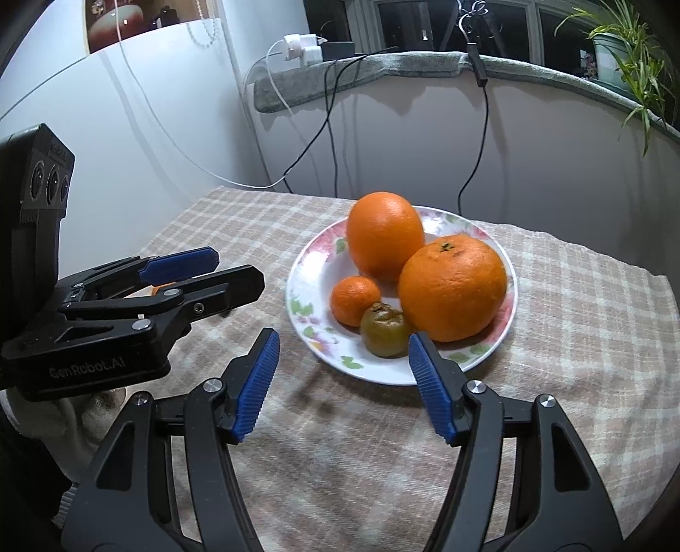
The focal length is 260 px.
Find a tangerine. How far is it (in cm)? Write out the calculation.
Location: (386, 232)
Edges: (357, 267), (407, 200)
Apparent size = √((407 − 357)² + (267 − 200)²) = 84 px
Physical size ≈ 6.7 cm
Distance from the camera = focal length × physical size ÷ apparent size = 260 × 6.7 ÷ 84 = 20.7 cm
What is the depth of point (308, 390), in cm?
17.0
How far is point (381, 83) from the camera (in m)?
0.347
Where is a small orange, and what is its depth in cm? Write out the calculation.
Location: (352, 294)
Edges: (336, 318), (370, 278)
Apparent size = √((370 − 336)² + (318 − 278)²) = 52 px
Physical size ≈ 3.7 cm
Distance from the camera = focal length × physical size ÷ apparent size = 260 × 3.7 ÷ 52 = 18.5 cm
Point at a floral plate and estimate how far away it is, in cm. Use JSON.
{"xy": [324, 261], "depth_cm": 23.3}
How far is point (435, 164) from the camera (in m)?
0.407
